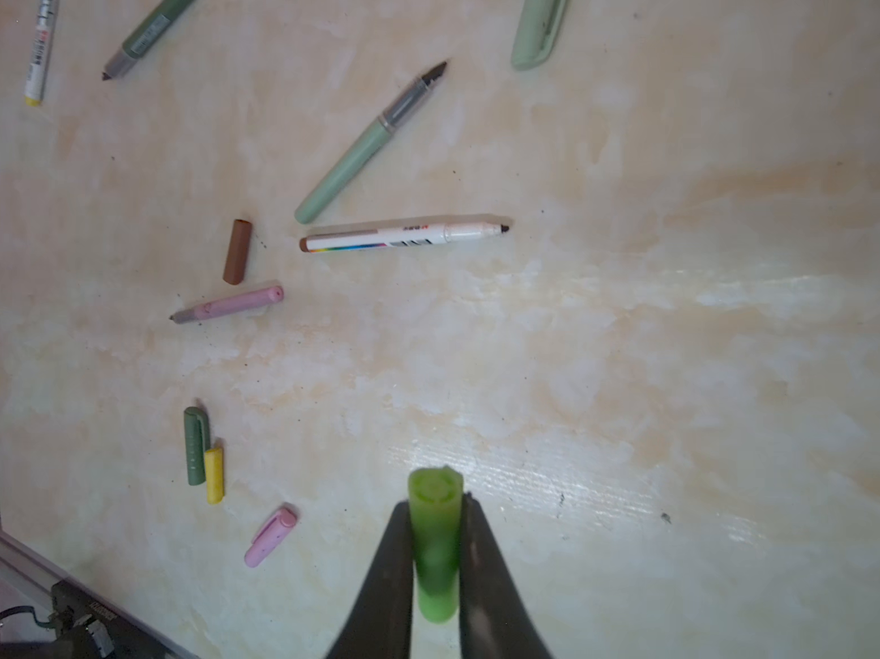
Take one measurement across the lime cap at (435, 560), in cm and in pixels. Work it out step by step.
Physical span: about 3.9 cm
Endpoints: (435, 466), (435, 623)
Span in the image = 623 - 466 = 157 px
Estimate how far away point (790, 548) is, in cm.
15.5
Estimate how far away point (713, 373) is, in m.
0.161
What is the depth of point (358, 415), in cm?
24.2
